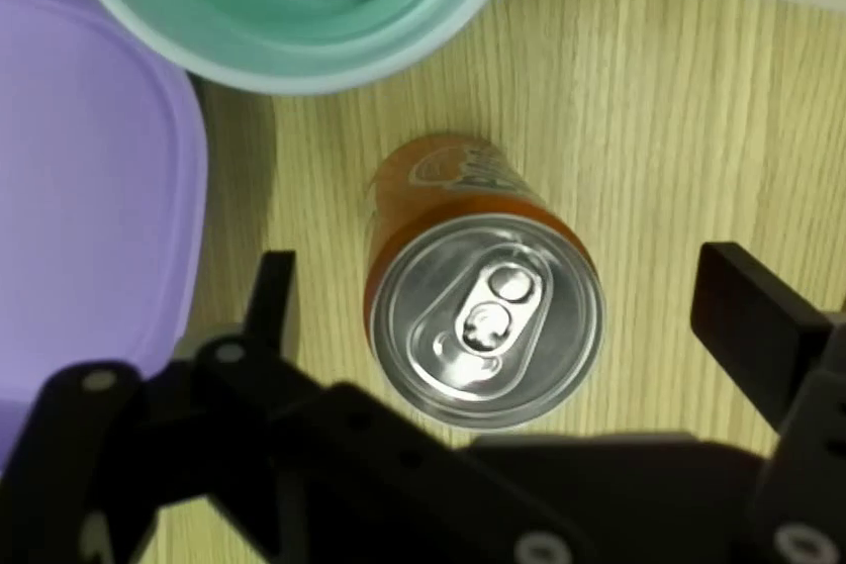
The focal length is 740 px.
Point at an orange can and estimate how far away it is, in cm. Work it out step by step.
Position in the image: (484, 293)
Edge pixels: (367, 277), (601, 287)
Apparent size = √((601 − 367)² + (287 − 277)²) = 234 px
Actual size ≈ 5.4 cm
Depth = focal length × actual size / apparent size = 740 × 5.4 / 234 = 17.1 cm
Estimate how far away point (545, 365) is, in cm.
17.3
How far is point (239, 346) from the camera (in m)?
0.12
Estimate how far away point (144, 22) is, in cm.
14.5
